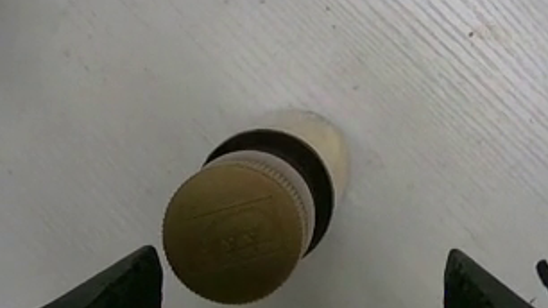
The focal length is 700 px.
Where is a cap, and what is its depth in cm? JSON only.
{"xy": [235, 224], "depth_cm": 13.6}
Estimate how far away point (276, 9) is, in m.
0.279
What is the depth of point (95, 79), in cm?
28.5
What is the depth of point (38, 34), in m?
0.284
